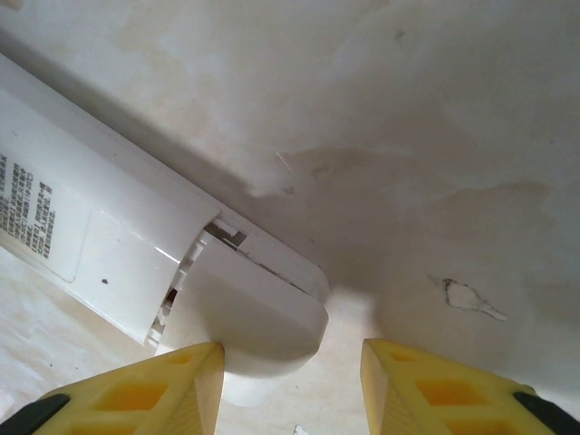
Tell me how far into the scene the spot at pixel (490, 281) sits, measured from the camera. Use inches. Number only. 3.2
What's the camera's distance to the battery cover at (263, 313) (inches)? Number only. 3.4
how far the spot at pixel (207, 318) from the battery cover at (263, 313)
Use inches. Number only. 0.6
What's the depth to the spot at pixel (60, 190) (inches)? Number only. 3.5
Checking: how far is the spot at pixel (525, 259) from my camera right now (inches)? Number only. 3.1
